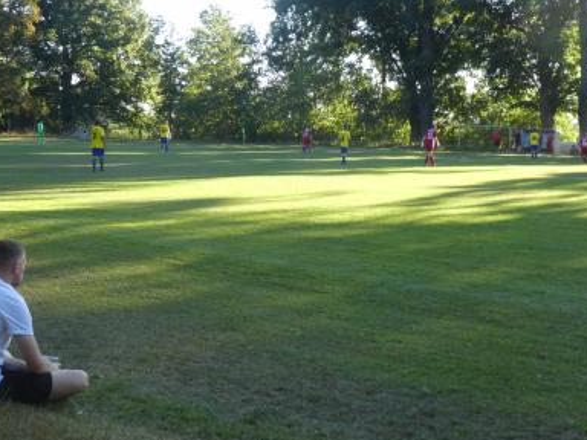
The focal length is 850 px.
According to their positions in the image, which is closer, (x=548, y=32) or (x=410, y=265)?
(x=410, y=265)

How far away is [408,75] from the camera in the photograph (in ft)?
227

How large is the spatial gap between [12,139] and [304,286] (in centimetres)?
6292

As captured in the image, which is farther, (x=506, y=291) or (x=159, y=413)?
(x=506, y=291)

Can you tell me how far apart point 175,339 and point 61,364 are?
1.07m

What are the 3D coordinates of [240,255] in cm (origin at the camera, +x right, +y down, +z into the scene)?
(-72, 49, 1160)

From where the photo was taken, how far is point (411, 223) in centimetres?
1529

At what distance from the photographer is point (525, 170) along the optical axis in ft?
113

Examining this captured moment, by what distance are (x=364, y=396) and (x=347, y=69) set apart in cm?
7184

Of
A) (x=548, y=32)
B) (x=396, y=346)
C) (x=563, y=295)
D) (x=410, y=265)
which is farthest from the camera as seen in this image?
(x=548, y=32)

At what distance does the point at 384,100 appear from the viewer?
240ft

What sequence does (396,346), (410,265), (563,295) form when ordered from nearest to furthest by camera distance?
(396,346)
(563,295)
(410,265)

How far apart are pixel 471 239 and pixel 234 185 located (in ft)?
34.6

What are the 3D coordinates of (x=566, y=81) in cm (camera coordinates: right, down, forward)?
(2132, -1081, 6633)

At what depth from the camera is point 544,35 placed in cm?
6124

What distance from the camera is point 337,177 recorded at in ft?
88.6

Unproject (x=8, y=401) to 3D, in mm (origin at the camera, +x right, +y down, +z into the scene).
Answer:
(-1896, 1204, 5690)

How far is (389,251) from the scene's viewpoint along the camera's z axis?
40.0 ft

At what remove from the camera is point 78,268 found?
10.6 metres

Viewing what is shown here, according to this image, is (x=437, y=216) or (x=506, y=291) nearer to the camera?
(x=506, y=291)

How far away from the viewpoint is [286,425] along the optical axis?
18.1ft

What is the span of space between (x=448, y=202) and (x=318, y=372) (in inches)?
522

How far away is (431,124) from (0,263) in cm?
6537
